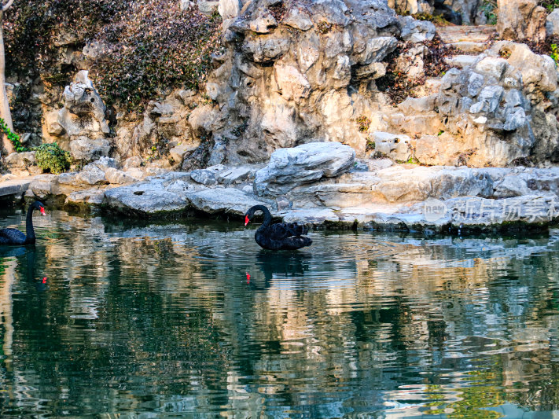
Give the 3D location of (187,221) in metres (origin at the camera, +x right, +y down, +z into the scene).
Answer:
(-2.16, 0.28, 15.76)

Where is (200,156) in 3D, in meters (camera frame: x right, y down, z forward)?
(-2.39, -1.59, 20.27)

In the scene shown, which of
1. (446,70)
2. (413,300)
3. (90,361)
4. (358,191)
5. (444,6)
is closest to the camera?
(90,361)

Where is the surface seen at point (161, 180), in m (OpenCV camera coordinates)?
(-3.17, -0.78, 18.07)

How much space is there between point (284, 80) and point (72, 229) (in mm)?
7586

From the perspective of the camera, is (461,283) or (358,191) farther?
(358,191)

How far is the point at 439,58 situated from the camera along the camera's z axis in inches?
824

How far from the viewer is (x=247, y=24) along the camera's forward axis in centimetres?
1910

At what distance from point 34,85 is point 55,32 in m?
2.05

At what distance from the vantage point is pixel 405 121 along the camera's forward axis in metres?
19.1

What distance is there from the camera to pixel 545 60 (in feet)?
61.9

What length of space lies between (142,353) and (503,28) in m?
18.3

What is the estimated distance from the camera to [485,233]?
1344 cm

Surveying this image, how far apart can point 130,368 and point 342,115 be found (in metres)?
14.4

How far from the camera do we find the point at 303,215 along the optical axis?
47.9 feet

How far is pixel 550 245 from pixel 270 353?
741 cm

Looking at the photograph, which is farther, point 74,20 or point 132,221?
point 74,20

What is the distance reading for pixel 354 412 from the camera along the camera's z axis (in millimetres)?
5211

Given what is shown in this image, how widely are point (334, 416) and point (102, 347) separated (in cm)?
274

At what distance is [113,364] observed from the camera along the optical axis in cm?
630

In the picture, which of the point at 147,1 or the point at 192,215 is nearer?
the point at 192,215

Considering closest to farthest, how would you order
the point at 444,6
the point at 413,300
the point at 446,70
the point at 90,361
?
the point at 90,361, the point at 413,300, the point at 446,70, the point at 444,6

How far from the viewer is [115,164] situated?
774 inches
